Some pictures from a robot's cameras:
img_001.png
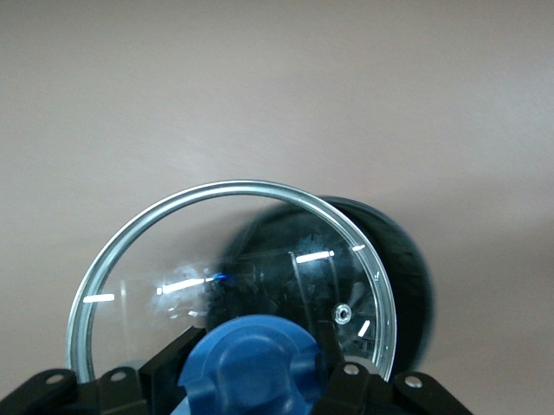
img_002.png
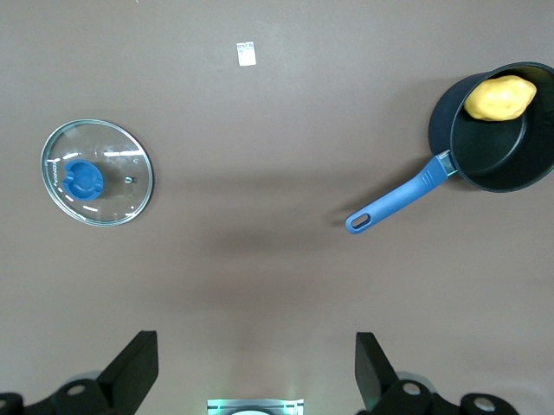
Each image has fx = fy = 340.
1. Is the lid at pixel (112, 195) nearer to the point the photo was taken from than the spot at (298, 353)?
yes
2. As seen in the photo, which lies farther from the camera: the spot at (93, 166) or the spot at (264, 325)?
the spot at (264, 325)
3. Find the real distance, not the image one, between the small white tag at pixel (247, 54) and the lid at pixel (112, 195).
11.9 in
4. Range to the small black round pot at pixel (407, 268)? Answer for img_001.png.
11.0 in
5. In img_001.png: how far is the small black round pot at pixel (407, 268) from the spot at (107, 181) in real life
10.8 in
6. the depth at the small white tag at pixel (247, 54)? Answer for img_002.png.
19.1 in
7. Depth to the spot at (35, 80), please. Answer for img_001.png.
11.7 in
